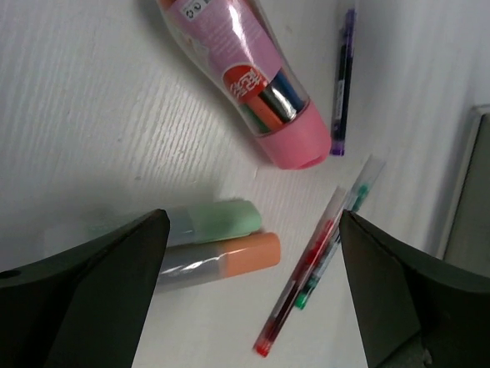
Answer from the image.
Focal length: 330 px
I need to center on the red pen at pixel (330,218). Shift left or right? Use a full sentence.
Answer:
The side of the gripper that the red pen at pixel (330,218) is on is the right.
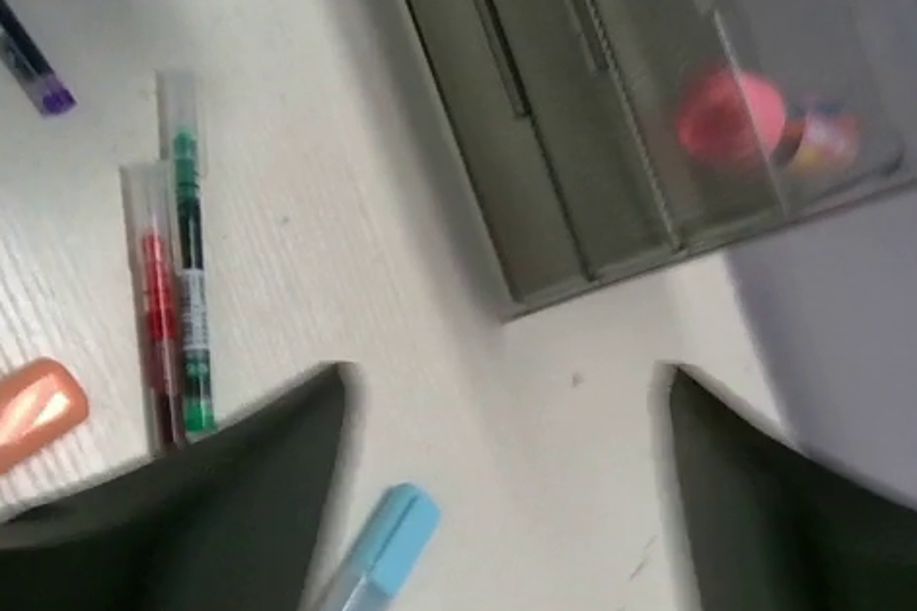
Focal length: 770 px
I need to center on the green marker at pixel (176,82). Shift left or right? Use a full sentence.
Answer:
The side of the gripper that the green marker at pixel (176,82) is on is the left.
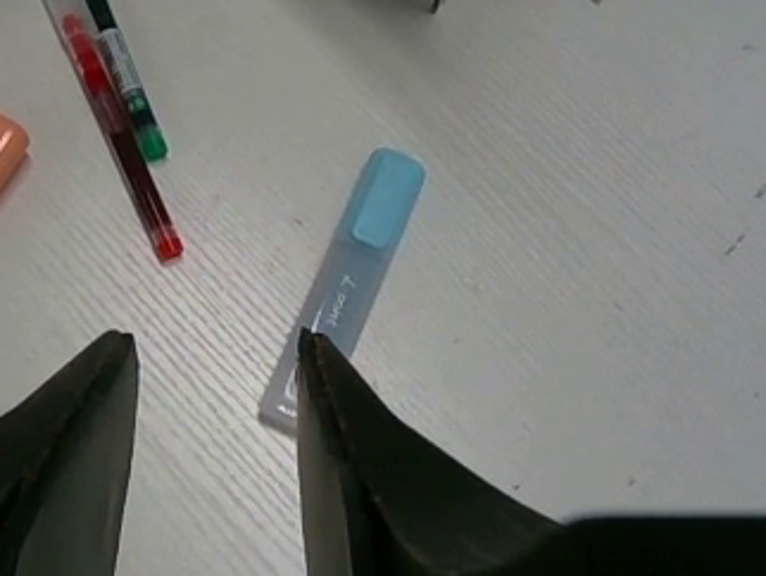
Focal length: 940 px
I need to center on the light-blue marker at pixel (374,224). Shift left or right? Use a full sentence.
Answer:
The side of the gripper that the light-blue marker at pixel (374,224) is on is the right.
